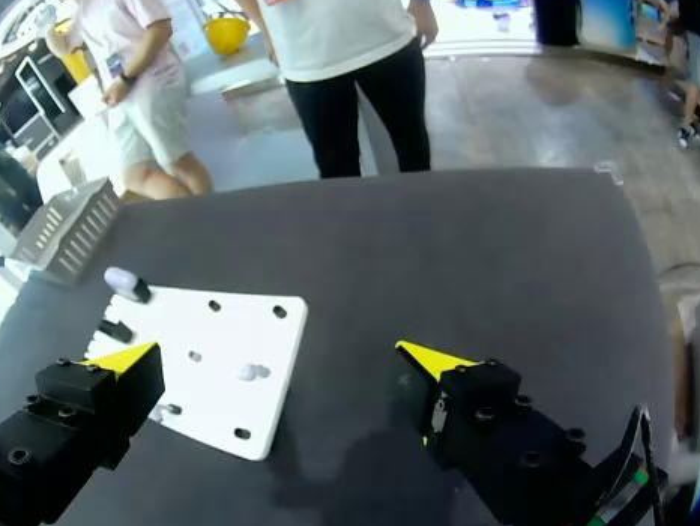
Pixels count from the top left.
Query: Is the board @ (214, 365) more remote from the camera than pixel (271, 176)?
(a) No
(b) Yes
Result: a
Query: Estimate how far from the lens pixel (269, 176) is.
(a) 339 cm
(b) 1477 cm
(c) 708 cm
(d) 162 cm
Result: d
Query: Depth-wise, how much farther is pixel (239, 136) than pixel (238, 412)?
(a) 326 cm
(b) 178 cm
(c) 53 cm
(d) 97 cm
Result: b
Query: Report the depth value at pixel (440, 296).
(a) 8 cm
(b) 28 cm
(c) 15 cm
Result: b
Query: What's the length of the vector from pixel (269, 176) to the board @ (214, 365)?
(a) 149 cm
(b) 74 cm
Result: a
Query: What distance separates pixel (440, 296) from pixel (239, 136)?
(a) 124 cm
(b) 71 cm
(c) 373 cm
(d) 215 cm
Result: d
